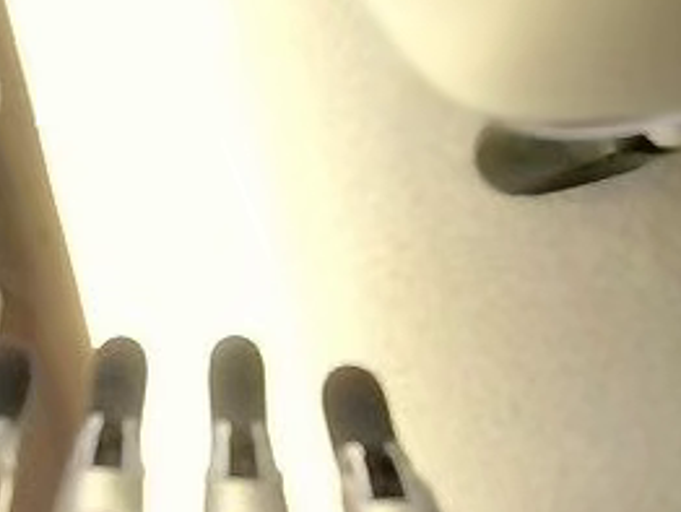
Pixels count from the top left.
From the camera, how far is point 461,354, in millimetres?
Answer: 679 millimetres
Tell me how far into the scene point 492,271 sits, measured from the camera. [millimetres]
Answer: 671 millimetres
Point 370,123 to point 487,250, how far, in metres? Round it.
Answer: 0.13 metres
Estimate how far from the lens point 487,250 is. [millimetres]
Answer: 670 millimetres
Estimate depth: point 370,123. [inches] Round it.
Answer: 27 inches
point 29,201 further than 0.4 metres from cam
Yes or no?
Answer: Yes
